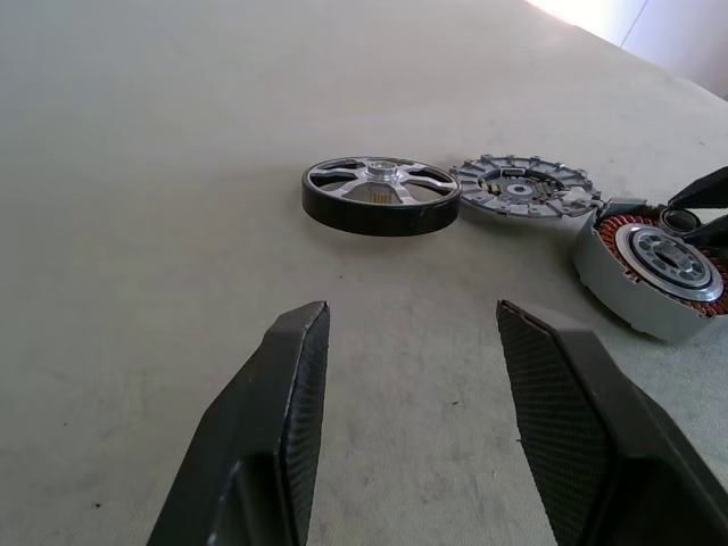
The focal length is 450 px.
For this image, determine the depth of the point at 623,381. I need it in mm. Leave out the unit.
68
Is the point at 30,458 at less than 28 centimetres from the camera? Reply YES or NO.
YES
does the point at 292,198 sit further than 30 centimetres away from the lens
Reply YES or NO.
NO
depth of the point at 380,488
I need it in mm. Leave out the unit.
155
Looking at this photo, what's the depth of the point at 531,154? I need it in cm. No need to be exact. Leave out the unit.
34
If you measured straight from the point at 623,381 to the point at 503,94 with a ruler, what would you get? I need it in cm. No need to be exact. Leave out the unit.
41
